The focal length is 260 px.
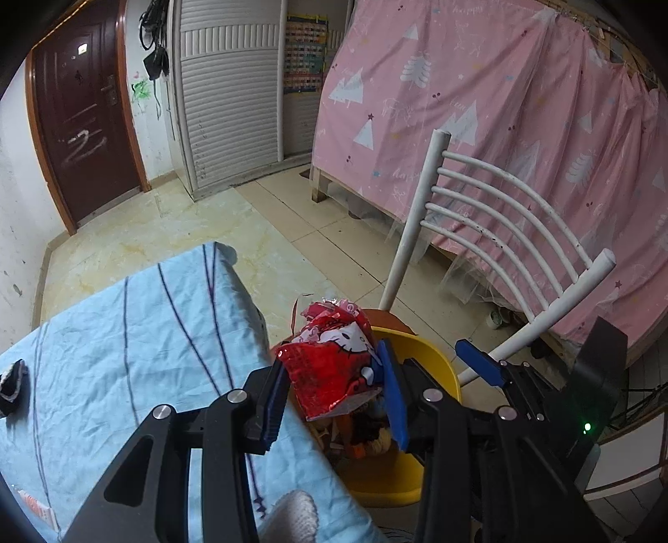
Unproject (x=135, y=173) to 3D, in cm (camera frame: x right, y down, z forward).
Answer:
(-170.8, -95.6, 154.2)

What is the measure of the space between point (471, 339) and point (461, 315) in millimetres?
141

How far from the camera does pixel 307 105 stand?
5.512 feet

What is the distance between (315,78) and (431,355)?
212.3 centimetres

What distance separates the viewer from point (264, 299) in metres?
1.135

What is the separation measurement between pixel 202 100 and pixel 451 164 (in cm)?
146.7

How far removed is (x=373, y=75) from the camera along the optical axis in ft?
3.023

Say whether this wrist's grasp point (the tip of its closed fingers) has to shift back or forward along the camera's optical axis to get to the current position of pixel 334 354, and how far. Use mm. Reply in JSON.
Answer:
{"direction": "back", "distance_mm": 37}

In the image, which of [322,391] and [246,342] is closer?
[322,391]

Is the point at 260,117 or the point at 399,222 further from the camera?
the point at 260,117

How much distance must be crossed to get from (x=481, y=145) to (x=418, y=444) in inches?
42.75

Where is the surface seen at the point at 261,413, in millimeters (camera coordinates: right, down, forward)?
(-23, 41, 71)

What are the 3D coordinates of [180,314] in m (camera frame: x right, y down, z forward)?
(-0.135, 0.026, 0.194)

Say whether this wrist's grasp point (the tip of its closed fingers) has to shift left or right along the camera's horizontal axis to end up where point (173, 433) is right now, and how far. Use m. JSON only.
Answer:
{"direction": "left", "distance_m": 0.049}

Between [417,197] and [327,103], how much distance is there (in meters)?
1.110

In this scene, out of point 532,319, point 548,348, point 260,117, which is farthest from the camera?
point 260,117

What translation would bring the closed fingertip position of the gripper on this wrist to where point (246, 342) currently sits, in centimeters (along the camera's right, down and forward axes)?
(-6.9, 1.0, 5.8)

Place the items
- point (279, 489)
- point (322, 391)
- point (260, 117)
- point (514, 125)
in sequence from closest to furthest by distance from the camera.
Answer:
point (322, 391) → point (279, 489) → point (514, 125) → point (260, 117)

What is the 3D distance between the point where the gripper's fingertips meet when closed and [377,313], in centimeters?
51.4

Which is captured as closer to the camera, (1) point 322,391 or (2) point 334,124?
(1) point 322,391

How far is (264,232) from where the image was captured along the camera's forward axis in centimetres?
142.1

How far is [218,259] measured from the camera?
242 millimetres

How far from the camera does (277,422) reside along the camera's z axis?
0.078m

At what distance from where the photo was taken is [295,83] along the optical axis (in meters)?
1.472

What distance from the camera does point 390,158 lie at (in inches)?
42.68

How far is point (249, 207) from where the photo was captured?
1568 mm

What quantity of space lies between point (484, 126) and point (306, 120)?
151.5 cm
